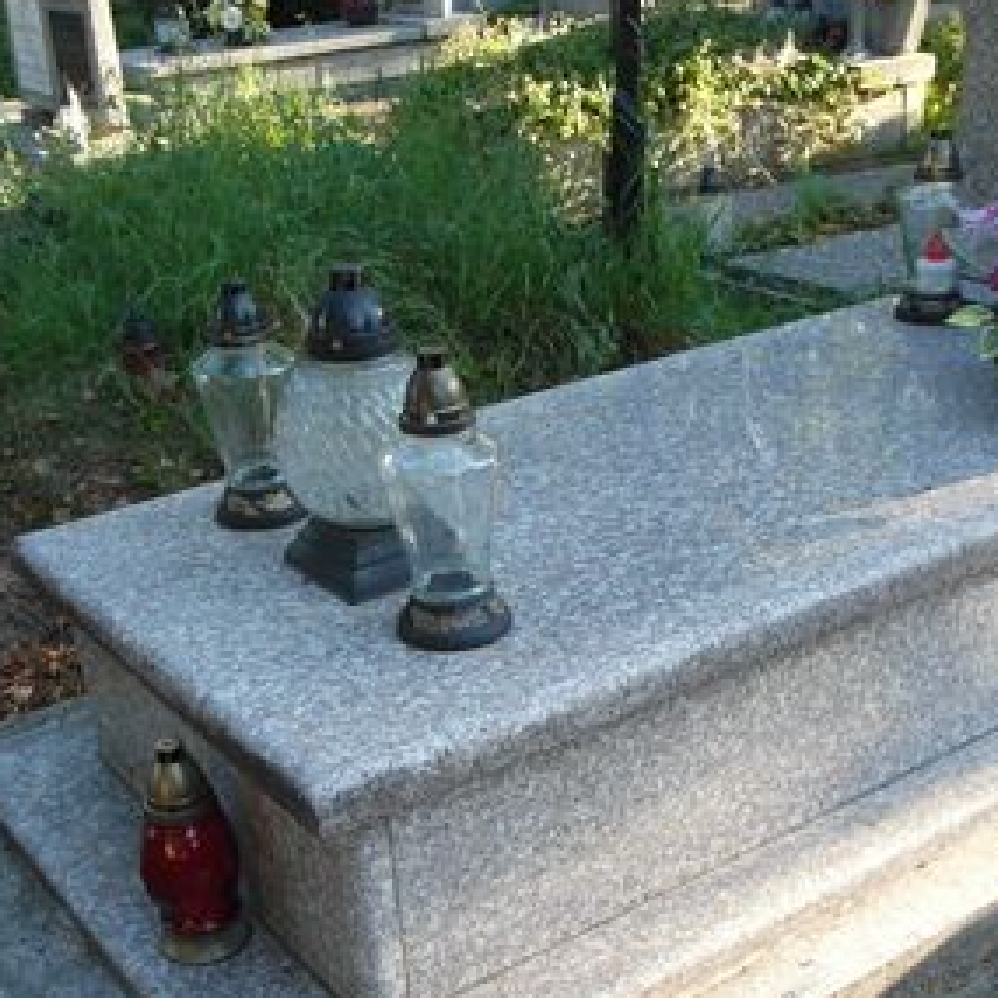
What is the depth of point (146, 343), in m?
3.741
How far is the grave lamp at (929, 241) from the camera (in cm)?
277.2
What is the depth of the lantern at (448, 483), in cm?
165.5
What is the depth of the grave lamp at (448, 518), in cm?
165.5
